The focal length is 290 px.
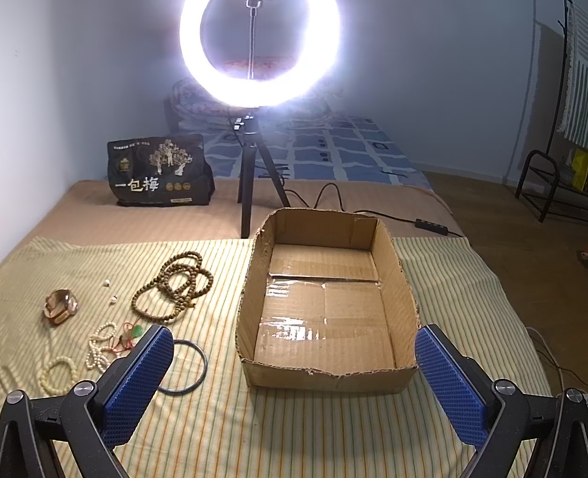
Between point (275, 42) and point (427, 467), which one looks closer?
point (427, 467)

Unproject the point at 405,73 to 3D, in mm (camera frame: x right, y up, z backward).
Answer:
(658, 987, -1416)

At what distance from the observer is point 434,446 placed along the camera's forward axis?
19.9cm

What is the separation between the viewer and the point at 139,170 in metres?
0.532

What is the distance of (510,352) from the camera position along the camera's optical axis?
11.05 inches

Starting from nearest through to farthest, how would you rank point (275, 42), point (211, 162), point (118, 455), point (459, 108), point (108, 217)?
point (118, 455)
point (108, 217)
point (211, 162)
point (275, 42)
point (459, 108)

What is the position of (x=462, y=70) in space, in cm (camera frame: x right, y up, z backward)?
(104.2, 104.9, -133.4)

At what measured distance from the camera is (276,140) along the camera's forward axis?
1024 millimetres

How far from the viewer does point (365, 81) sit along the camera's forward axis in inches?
58.06

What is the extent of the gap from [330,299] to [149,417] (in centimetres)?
25.7

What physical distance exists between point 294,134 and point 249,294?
0.924 m

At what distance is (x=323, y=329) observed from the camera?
1.049 feet

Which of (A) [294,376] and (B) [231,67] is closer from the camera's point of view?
(A) [294,376]

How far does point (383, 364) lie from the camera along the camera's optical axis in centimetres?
27.6

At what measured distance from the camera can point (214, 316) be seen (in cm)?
33.3

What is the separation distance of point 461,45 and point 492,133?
0.634m

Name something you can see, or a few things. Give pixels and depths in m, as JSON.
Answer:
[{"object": "box", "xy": [328, 377], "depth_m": 0.214}]

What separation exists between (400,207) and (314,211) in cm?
26.0
